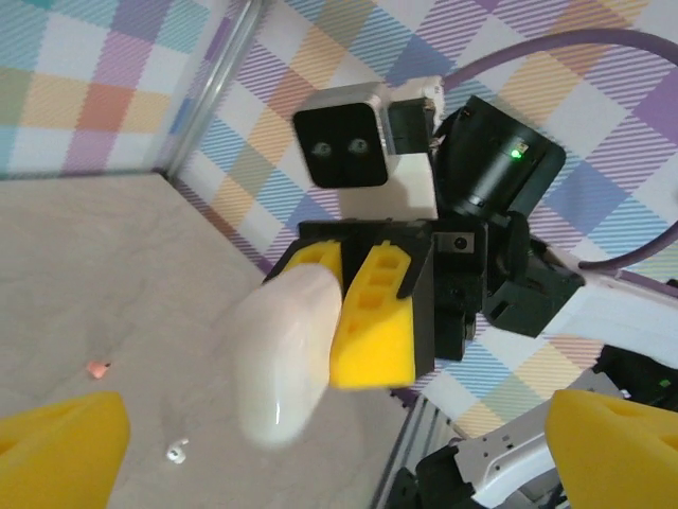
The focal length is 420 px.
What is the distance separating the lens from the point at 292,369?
4.09 inches

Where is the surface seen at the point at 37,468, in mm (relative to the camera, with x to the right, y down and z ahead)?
(-48, 34, 66)

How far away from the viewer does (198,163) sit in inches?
37.09

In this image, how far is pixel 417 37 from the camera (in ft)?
2.35

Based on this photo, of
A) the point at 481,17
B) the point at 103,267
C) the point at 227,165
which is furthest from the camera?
the point at 227,165

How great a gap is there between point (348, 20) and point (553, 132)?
41.0 cm

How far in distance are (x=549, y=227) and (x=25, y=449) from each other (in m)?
0.75

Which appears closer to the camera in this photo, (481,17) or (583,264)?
(583,264)

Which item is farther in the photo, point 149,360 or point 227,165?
point 227,165

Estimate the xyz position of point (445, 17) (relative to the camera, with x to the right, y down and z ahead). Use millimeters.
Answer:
(189, -401, 693)

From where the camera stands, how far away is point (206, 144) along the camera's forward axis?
0.92 metres

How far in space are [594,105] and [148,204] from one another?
0.78 meters

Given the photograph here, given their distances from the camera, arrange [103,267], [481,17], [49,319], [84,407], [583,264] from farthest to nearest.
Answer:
[481,17], [103,267], [49,319], [583,264], [84,407]

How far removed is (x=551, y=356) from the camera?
74.3 cm

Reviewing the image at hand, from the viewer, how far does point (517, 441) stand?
45.4 centimetres

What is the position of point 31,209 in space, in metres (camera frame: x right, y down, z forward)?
(-0.446, -0.069, 0.608)

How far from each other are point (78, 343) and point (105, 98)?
430 mm

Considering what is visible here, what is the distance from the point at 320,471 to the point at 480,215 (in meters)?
0.45

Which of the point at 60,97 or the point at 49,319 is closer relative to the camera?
the point at 49,319

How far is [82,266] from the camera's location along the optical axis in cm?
58.4

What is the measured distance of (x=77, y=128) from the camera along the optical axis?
0.69 meters

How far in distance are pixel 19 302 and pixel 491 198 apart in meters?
0.53

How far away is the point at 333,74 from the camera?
0.79 metres
